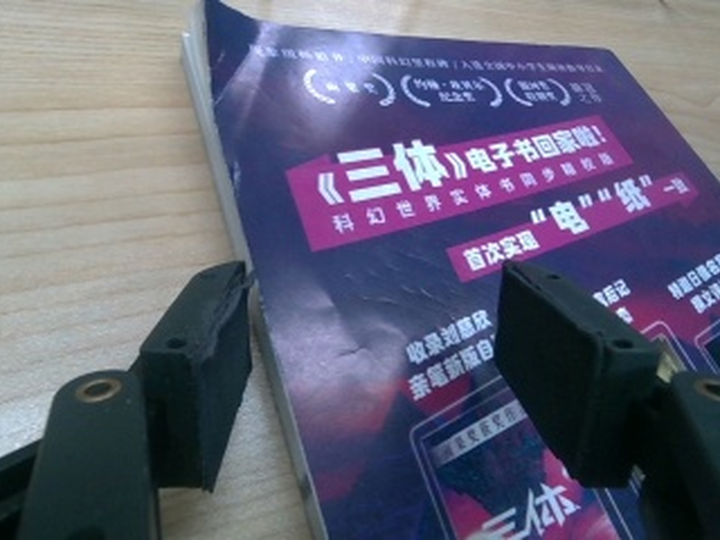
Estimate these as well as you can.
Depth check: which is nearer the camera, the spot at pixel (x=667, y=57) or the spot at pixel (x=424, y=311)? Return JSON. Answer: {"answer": "spot at pixel (x=424, y=311)"}
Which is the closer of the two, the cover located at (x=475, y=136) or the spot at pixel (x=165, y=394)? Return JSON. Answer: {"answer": "spot at pixel (x=165, y=394)"}
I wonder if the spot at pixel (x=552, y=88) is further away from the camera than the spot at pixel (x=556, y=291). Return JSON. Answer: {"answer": true}
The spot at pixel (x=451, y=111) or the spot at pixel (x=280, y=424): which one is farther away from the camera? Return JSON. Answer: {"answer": "spot at pixel (x=451, y=111)"}
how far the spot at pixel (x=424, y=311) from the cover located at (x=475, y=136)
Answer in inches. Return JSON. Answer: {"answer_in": 2.6}
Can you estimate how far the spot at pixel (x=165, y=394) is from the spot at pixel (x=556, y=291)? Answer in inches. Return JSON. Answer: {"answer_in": 2.5}
